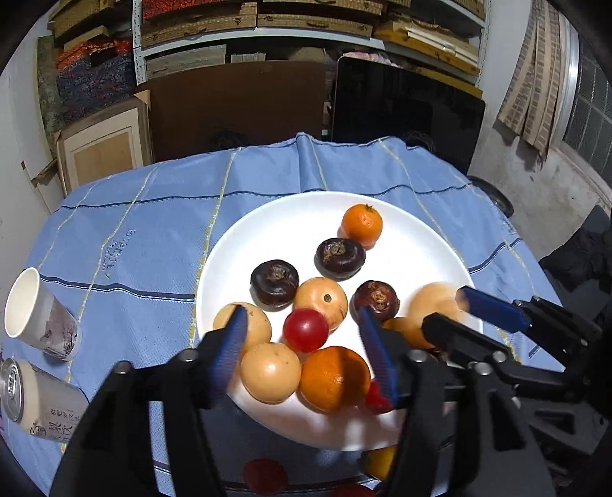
the red tomato at 305,328 range from camera:
14cm
the red tomato at 305,328 grasp width:
3cm
